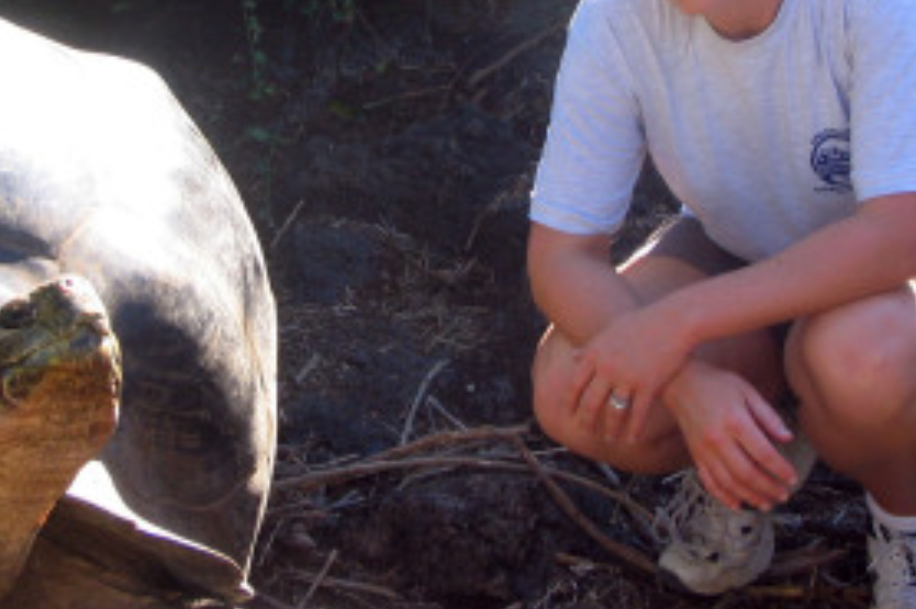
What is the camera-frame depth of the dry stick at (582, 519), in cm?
272.8
